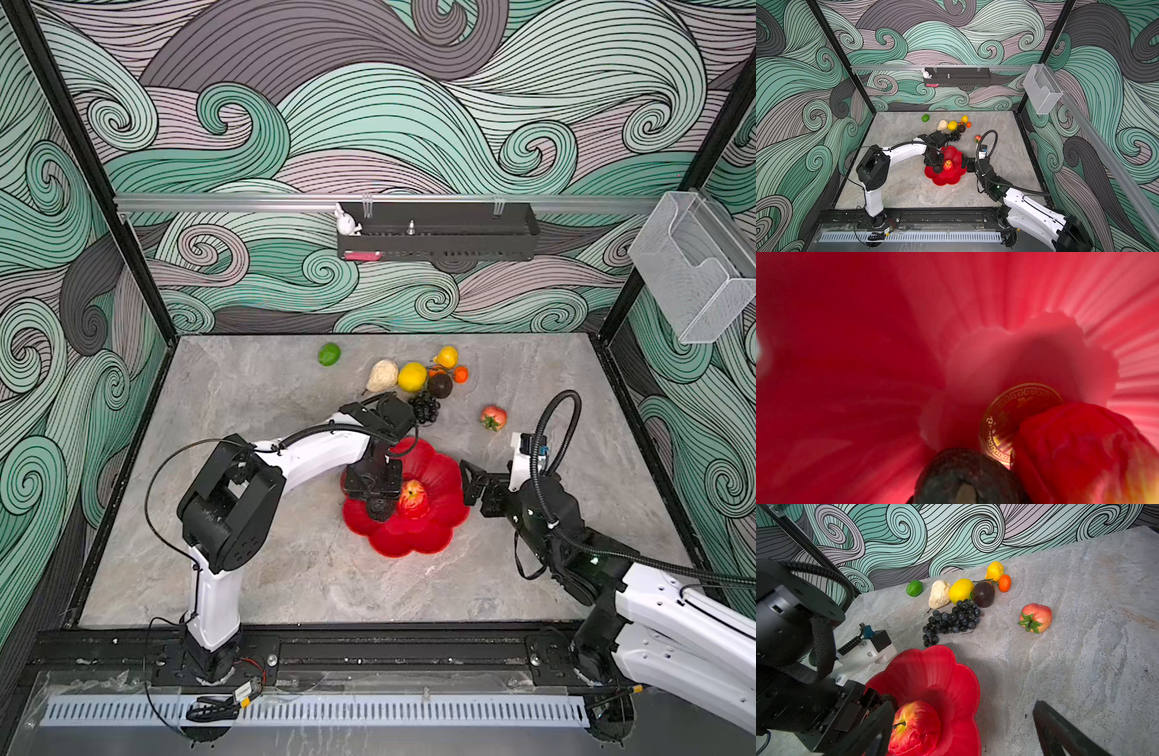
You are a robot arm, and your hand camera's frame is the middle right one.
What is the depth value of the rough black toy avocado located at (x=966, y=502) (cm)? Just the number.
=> 6.3
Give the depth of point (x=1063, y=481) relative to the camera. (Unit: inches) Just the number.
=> 2.8
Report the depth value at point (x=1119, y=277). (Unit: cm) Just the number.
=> 6.9
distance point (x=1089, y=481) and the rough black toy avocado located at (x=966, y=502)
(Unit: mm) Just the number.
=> 49
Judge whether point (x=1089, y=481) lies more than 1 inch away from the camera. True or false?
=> True.
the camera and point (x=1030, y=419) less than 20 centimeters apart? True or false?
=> True.
